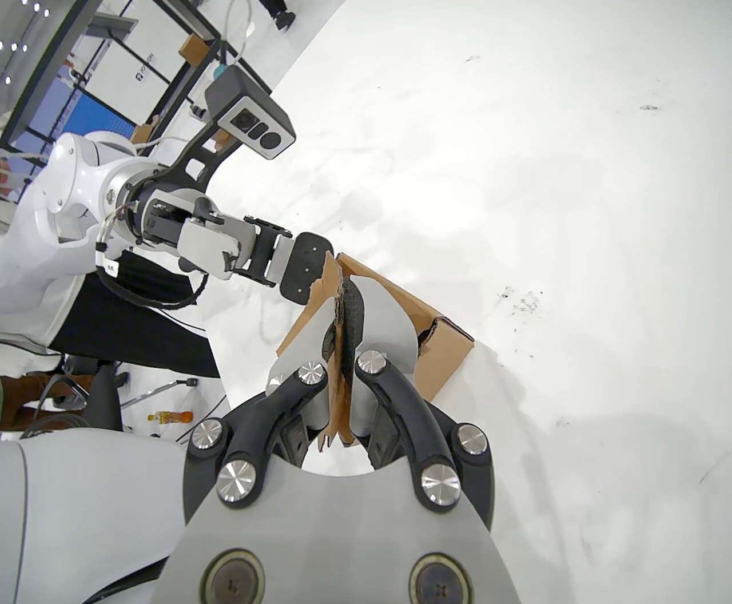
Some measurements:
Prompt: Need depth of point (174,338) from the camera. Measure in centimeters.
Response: It's roughly 87.9 centimeters from the lens.

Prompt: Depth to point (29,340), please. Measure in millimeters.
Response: 617 millimeters, roughly.

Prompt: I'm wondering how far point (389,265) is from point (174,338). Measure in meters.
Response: I get 0.869 meters.

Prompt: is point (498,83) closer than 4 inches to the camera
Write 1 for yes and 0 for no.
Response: 0

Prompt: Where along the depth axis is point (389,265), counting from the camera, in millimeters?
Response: I'd say 249 millimeters.

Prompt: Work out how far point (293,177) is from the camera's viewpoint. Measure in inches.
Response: Approximately 15.2 inches.

